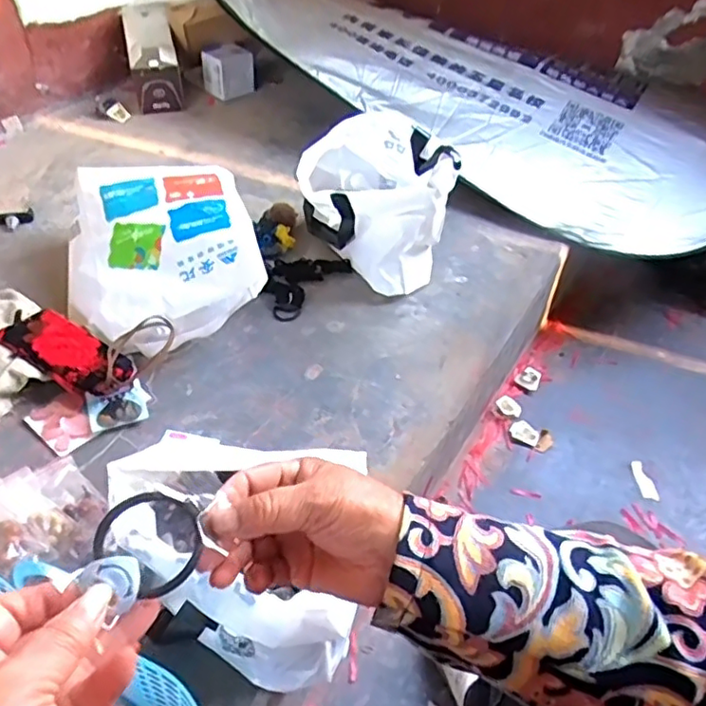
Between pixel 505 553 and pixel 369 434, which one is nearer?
pixel 505 553

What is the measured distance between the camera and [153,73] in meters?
1.49

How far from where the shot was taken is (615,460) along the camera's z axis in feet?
3.58

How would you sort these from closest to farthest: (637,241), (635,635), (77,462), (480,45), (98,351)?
(635,635) → (77,462) → (98,351) → (637,241) → (480,45)

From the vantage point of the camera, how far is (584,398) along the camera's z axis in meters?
1.18

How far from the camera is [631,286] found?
131.2cm

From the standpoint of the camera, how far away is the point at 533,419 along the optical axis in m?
1.12

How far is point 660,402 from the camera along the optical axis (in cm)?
118.9

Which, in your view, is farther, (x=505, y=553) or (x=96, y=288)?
(x=96, y=288)

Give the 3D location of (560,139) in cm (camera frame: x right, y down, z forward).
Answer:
(48.1, -49.4, 140.4)

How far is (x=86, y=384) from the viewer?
81.7 centimetres

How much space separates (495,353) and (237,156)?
80.0 cm

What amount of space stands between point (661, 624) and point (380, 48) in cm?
155.1

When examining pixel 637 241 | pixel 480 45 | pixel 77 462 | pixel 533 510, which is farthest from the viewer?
pixel 480 45

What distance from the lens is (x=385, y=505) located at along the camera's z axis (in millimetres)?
328

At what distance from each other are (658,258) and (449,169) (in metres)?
0.52

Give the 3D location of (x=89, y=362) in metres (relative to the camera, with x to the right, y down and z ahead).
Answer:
(-0.373, 0.014, 0.858)

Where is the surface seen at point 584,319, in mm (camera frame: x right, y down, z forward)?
(504, -73, 1320)

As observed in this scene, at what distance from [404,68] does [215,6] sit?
475mm

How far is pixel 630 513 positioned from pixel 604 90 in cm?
106.9

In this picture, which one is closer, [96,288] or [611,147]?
[96,288]

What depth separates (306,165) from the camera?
1.04 meters

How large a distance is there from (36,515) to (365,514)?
517 mm
